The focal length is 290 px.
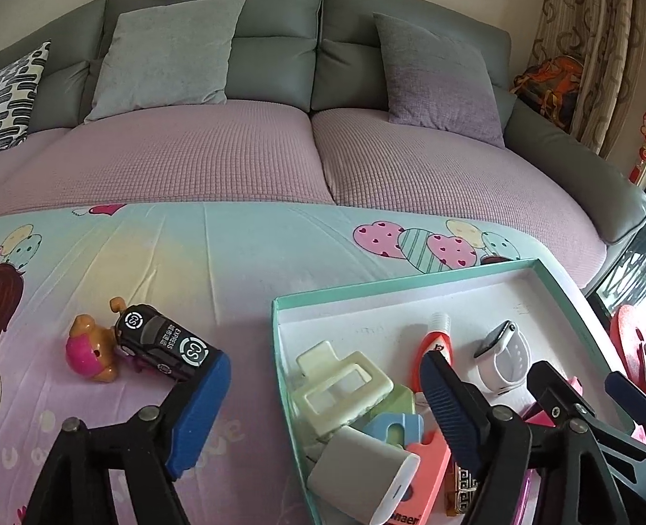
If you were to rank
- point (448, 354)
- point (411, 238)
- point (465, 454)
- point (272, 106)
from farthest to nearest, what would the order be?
point (272, 106)
point (411, 238)
point (448, 354)
point (465, 454)

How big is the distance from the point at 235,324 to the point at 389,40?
84.7 cm

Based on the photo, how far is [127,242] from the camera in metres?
0.25

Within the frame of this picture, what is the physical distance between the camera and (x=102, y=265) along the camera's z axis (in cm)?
22.2

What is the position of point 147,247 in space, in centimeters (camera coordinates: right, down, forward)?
(-17.0, -1.7, 24.8)

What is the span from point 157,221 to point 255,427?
23.4cm

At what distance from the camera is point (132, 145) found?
0.42 metres

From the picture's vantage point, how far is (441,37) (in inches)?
25.79

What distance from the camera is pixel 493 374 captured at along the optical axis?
0.576 feet

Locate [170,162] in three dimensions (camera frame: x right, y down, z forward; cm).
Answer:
(-23.0, -15.3, 38.4)

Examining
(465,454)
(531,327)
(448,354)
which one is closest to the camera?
(465,454)

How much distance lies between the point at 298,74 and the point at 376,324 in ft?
2.64

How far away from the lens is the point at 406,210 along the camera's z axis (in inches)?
16.46

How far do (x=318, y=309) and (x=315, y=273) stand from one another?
0.05 m

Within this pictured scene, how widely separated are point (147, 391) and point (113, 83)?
2.559ft

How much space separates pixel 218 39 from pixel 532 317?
0.88 m

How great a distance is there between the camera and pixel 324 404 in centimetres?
14.9

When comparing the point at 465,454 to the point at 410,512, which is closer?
the point at 465,454

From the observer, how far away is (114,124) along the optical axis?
49.4 cm

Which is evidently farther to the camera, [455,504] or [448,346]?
[448,346]

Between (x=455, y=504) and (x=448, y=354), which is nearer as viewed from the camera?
(x=455, y=504)

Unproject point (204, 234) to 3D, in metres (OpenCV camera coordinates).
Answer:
(-0.117, -0.028, 0.273)

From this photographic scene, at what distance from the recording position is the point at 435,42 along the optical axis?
64.4 centimetres
